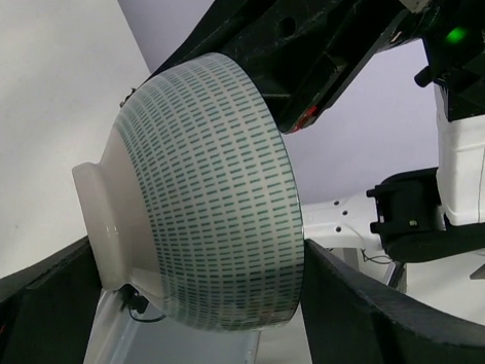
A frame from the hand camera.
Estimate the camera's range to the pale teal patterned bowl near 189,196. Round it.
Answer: The range from the camera to the pale teal patterned bowl near 189,196 is 12cm.
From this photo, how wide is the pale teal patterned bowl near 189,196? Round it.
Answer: The pale teal patterned bowl near 189,196 has a width of 7cm.
